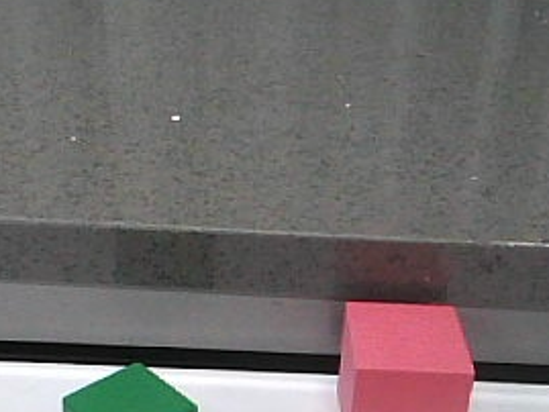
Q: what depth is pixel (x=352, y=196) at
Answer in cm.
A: 59.0cm from the camera.
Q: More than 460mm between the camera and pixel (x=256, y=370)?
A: Yes.
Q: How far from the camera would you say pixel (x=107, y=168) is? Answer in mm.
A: 607mm from the camera.
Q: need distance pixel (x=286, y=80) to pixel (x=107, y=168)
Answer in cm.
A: Straight line: 19.8cm.
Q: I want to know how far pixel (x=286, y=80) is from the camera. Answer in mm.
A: Around 754mm.
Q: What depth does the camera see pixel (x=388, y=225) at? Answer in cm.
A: Estimated at 56.2cm.
